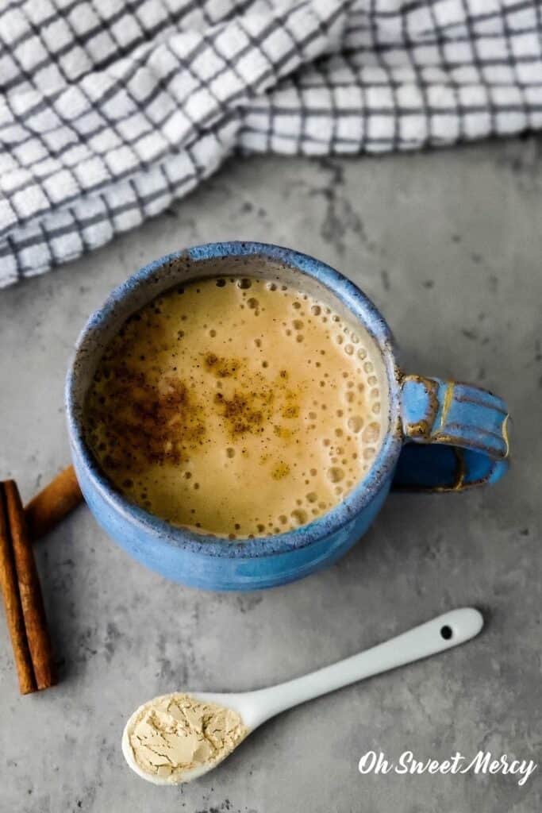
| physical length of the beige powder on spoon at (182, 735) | 3.8 cm |
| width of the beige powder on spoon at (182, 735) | 2.5 cm |
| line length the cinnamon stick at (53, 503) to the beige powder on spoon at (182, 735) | 8.9 cm |
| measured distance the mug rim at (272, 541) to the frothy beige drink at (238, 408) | 5.1 cm |
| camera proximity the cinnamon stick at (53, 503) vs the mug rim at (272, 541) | the mug rim |
